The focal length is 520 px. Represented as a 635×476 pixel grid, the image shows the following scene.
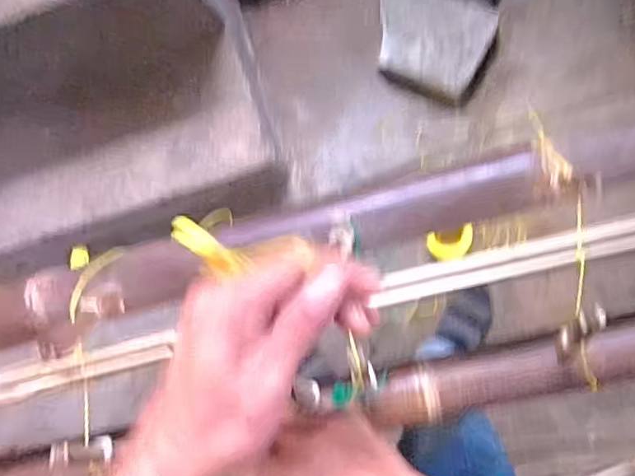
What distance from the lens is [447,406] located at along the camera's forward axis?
384 mm

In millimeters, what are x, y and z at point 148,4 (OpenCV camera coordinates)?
(-303, -425, 976)

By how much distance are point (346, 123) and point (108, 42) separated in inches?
20.69

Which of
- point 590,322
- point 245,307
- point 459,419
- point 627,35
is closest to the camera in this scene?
point 245,307

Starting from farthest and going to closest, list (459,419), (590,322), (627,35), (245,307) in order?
(627,35), (459,419), (590,322), (245,307)

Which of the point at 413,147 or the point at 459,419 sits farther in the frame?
the point at 413,147

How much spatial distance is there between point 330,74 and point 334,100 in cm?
6.1

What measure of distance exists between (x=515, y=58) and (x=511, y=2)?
0.124m

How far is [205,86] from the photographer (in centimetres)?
107.0

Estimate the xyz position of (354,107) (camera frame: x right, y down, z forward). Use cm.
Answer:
(9.1, -31.2, 124.2)

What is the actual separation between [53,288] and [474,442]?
0.479 meters

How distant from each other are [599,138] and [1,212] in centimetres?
115.0

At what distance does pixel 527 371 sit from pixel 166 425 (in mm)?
261

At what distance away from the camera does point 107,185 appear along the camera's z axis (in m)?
1.117

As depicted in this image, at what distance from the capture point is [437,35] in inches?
44.64

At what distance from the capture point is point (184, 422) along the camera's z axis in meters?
0.223

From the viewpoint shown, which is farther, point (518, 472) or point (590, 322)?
point (518, 472)

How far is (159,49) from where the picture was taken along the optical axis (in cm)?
102.9

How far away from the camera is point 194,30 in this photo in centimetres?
102.4

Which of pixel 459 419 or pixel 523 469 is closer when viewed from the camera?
pixel 459 419

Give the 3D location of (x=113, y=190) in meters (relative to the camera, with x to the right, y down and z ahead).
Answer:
(-0.414, -0.098, 1.115)

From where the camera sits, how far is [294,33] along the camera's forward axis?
4.056ft

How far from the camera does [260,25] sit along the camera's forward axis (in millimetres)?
1236
